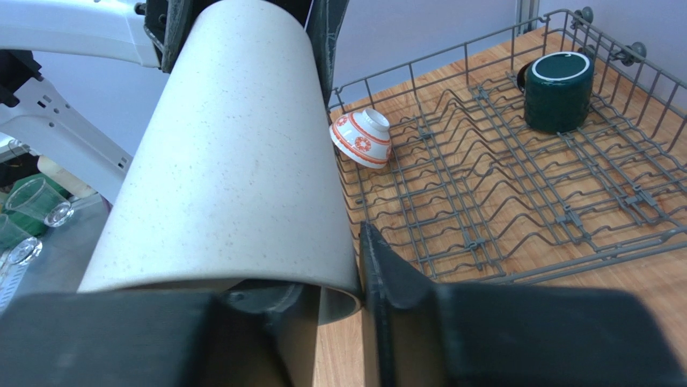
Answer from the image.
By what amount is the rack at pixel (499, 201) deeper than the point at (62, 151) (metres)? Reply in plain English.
Something like 0.072 m.
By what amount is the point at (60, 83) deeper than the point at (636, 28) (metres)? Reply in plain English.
Something like 0.166 m.
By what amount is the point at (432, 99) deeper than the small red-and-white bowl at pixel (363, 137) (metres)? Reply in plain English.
Something like 0.142 m.
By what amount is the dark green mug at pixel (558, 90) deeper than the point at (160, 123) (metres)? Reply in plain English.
Something like 0.359 m.
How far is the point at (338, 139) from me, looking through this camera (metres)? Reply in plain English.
Depth: 0.545 m.
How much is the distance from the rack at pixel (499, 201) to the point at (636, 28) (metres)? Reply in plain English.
About 0.342 m.
